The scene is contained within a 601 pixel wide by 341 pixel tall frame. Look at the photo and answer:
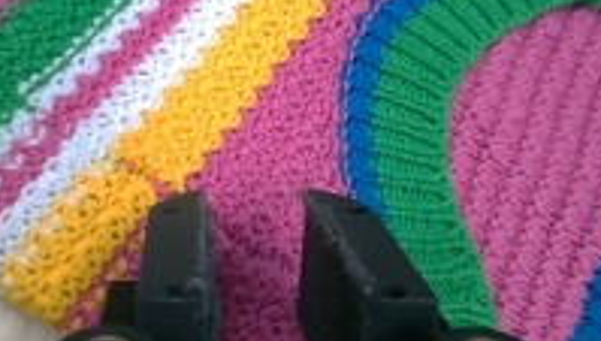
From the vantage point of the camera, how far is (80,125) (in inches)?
4.59

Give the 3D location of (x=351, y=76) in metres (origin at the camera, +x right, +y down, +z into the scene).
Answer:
(0.009, -0.017, 0.125)

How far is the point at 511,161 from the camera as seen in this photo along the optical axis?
0.144m

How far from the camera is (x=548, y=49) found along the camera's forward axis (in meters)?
0.159

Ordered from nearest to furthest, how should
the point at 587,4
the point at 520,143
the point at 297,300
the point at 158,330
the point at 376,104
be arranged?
the point at 158,330 → the point at 297,300 → the point at 376,104 → the point at 520,143 → the point at 587,4

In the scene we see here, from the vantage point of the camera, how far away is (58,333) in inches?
4.27

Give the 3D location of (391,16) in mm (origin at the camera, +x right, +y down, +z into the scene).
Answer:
(17, -30, 135)

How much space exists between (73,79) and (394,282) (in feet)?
0.250

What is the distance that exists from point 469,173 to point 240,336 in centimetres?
5.6

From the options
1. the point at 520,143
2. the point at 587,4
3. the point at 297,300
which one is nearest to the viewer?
the point at 297,300

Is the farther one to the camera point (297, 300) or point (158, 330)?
point (297, 300)

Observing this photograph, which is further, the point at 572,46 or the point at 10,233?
the point at 572,46

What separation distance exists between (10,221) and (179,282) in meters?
0.051

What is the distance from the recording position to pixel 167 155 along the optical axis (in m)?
0.105

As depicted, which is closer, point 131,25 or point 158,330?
point 158,330

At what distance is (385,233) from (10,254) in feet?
0.210

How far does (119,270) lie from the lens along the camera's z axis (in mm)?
96

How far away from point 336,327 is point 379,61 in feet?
0.205

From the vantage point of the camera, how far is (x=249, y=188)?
107 millimetres

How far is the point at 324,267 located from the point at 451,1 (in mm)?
87

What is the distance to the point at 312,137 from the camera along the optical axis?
0.379ft

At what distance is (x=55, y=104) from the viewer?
11.8 cm

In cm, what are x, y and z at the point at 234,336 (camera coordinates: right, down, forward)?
(-1.0, 2.5, 9.7)
